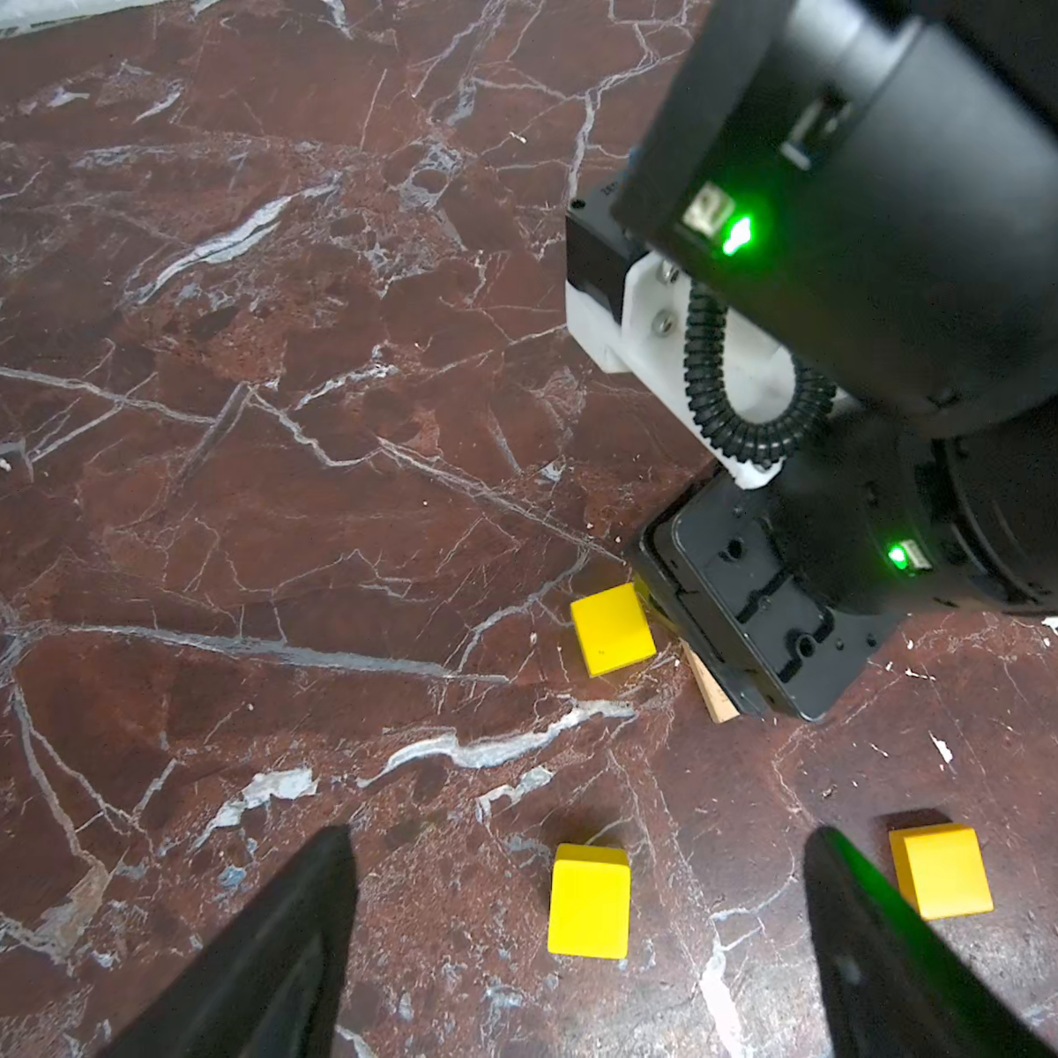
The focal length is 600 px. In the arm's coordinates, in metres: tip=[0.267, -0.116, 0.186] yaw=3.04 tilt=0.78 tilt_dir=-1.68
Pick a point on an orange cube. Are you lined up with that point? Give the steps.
Orange cube: pixel (940, 870)
Spot straight below the gripper: (578, 784)
Offset right in the picture ≈ 0.149 m
Offset up in the picture ≈ -0.031 m
Picture right, in the arm's axes = (cos(yaw), sin(yaw)) = (cos(3.04), sin(3.04)) = (-0.995, 0.101)
Picture up, in the arm's axes = (-sin(yaw), cos(yaw)) = (-0.101, -0.995)
Move = offset right * picture right + offset up * picture up = 0.149 * (-0.995, 0.101) + (-0.031) * (-0.101, -0.995) = (-0.145, 0.046) m
New position = tip + move = (0.267, -0.116) + (-0.145, 0.046) = (0.122, -0.070) m
Distance to move = sqrt((-0.145)^2 + 0.046^2) = 0.152 m
Lined up (within 0.02 m)? 0.152 >= 0.02, so no
